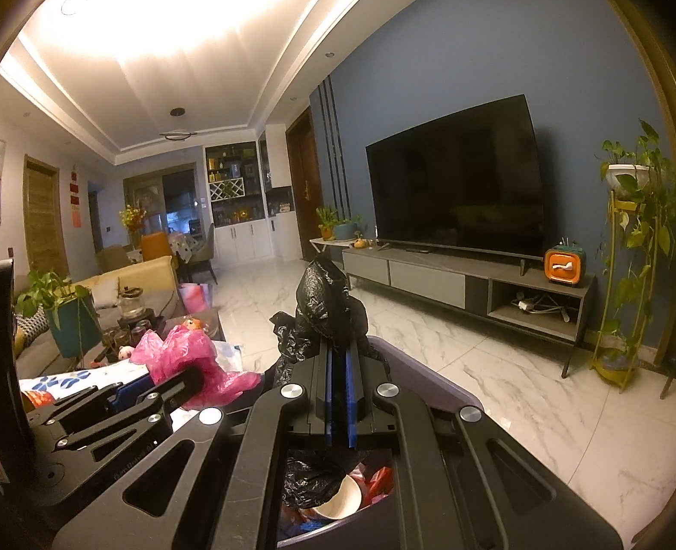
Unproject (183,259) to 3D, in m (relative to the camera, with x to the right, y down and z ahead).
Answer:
(-1.980, -0.206, 3.000)

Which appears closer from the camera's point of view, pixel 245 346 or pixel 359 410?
pixel 359 410

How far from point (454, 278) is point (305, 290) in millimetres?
1357

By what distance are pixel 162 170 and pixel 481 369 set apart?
5411mm

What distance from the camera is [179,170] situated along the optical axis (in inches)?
159.34

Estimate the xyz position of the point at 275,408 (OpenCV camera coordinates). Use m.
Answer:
(-0.017, 0.037, 0.066)

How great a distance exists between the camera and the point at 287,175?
14.197 feet

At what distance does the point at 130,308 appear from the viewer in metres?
0.857

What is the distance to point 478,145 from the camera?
1.191 metres

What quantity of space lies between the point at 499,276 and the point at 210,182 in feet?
15.876

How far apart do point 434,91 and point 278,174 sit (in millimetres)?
3341

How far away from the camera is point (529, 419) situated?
0.659m

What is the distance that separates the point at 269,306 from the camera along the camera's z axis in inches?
93.77

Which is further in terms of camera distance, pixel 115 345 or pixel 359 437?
pixel 115 345

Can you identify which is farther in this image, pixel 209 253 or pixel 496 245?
pixel 209 253

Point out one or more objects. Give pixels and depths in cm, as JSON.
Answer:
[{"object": "black plastic bag", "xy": [326, 303], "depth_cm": 11.0}]

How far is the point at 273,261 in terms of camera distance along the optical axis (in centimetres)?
463.6

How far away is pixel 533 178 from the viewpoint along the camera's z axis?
964 mm
